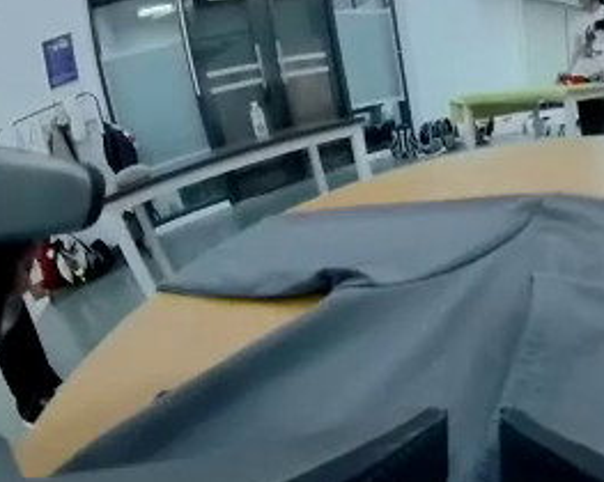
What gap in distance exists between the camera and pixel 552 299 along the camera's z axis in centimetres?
14.8

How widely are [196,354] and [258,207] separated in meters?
3.618

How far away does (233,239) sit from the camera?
1.380 feet

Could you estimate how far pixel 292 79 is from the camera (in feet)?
13.580

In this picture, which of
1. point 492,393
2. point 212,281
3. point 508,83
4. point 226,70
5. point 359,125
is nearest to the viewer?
point 492,393

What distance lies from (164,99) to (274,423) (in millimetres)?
4333

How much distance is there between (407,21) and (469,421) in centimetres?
493.3

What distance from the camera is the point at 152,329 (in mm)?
312

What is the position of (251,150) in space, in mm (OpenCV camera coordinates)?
(-226, -381, 1571)

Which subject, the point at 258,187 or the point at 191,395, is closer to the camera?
the point at 191,395

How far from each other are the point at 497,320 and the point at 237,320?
0.608 ft

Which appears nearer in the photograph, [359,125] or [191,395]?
[191,395]

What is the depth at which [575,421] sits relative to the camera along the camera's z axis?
0.092 metres

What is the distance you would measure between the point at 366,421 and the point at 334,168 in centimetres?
459.0

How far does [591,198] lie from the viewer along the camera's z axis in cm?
22.8

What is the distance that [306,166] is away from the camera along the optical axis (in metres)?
4.506

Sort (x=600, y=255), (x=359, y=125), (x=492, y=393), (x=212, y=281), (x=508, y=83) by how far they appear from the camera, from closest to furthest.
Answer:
1. (x=492, y=393)
2. (x=600, y=255)
3. (x=212, y=281)
4. (x=359, y=125)
5. (x=508, y=83)

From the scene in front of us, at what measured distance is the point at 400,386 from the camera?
0.150m

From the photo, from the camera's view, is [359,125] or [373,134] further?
[373,134]

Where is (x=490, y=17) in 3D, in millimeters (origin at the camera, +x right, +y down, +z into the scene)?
(2471, -3472, 4151)

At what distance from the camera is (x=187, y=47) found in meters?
3.762

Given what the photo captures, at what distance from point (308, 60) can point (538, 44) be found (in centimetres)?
397.2

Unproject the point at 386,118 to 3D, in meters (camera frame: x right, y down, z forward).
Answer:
(1.074, -1.714, 4.633)
